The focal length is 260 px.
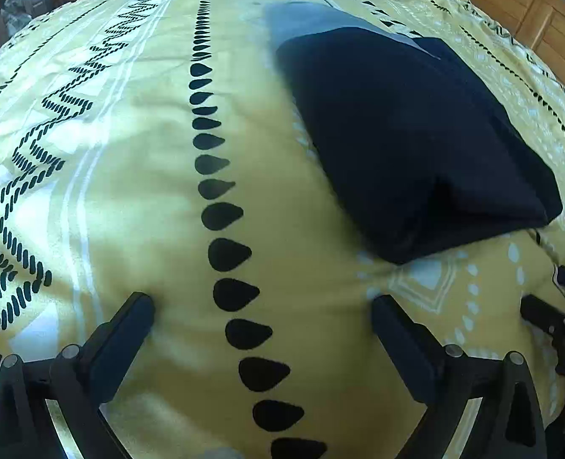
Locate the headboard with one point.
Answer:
[553,24]

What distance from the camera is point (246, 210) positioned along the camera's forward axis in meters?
0.127

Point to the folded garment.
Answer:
(413, 129)

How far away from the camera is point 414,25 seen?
0.415 metres

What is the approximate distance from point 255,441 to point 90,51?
421 millimetres

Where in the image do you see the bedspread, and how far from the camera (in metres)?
(129,201), 0.118 metres

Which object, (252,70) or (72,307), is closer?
(72,307)

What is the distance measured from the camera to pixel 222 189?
131 mm

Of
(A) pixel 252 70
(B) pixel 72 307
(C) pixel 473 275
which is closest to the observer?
(B) pixel 72 307

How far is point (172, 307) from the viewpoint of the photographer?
10.0 centimetres

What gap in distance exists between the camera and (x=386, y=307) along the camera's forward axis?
9.5cm

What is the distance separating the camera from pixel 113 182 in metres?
0.121

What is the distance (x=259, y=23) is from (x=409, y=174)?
331 millimetres

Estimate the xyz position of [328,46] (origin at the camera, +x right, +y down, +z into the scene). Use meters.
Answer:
(0.043, -0.158, 0.182)

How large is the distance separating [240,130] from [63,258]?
128mm

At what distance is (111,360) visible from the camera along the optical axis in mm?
63

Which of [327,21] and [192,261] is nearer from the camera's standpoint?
[192,261]

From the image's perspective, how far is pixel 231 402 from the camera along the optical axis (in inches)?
3.35

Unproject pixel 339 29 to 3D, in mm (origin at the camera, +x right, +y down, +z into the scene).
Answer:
(62, -199, 198)

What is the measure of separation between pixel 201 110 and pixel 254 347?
15.0 centimetres
